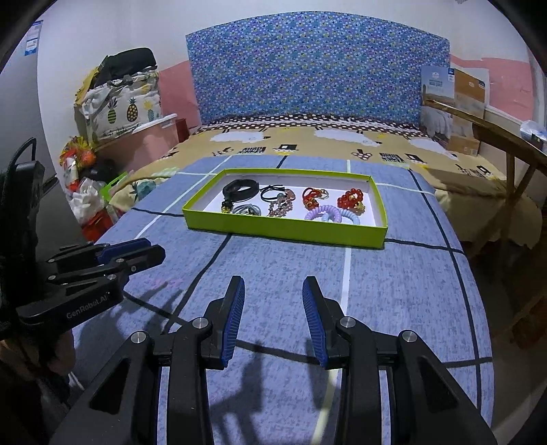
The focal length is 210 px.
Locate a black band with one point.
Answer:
(239, 189)

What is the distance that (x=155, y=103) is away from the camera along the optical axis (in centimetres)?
93.6

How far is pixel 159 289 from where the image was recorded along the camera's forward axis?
210mm

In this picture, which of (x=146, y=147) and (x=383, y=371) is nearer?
(x=383, y=371)

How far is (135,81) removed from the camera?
726mm

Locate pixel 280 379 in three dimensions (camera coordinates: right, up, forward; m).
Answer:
(0.007, -0.116, 0.133)

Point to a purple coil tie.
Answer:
(325, 212)

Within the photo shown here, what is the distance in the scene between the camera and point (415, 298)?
174 millimetres

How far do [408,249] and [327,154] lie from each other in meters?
0.569

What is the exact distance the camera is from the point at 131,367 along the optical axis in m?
0.048

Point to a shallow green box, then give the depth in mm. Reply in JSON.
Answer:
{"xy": [284, 229], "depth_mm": 254}

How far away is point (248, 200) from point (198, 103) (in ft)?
4.856

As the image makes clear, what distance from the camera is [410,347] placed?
0.057m

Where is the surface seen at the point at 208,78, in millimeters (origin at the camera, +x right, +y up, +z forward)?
(-475, 1129, 1221)

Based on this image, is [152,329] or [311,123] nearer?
[152,329]

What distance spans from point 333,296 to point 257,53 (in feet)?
5.069

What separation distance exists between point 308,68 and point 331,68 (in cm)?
15.6

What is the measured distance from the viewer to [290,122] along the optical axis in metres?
1.199

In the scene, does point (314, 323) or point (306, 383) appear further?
point (306, 383)

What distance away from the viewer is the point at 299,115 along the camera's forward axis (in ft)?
4.218
